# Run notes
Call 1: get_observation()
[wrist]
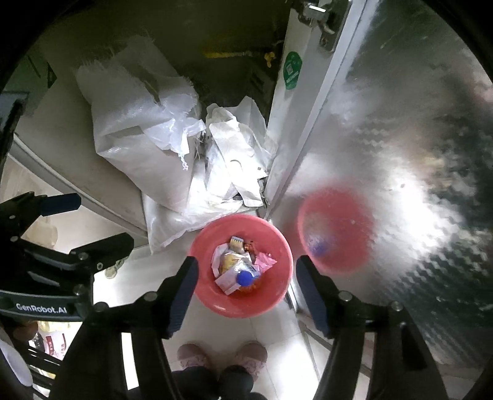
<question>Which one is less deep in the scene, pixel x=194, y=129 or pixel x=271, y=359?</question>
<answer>Pixel x=194, y=129 is nearer the lens.</answer>
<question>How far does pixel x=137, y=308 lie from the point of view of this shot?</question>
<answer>Somewhere near 0.062 m.</answer>
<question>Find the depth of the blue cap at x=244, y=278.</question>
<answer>The camera is 0.438 m from the blue cap at x=244, y=278.</answer>
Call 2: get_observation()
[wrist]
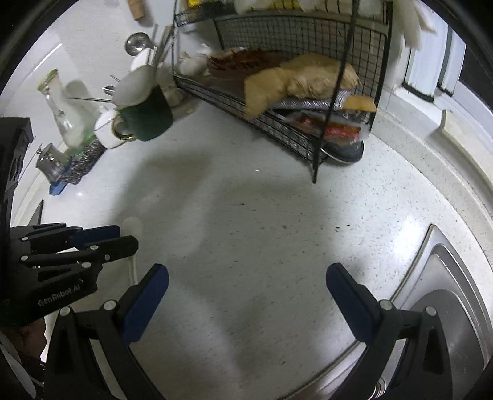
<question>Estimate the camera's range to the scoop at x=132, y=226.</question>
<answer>0.147 m, roughly.</answer>
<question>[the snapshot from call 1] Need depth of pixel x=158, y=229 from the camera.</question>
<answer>Approximately 0.470 m.</answer>
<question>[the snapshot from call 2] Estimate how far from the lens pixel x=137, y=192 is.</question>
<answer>About 0.234 m from the camera.</answer>
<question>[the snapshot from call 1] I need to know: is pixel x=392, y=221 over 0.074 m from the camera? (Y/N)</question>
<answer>Y</answer>
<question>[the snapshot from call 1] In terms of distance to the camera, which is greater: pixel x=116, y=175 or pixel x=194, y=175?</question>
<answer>My answer is pixel x=194, y=175.</answer>
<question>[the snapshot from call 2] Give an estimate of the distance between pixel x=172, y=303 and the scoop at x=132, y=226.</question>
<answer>Best guess: 0.084 m.</answer>
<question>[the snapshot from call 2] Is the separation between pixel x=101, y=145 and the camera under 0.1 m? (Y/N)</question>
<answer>N</answer>
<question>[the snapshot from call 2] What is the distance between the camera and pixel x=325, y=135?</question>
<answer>It's roughly 0.171 m from the lens.</answer>
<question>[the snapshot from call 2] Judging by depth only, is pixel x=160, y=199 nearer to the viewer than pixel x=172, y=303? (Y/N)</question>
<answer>N</answer>
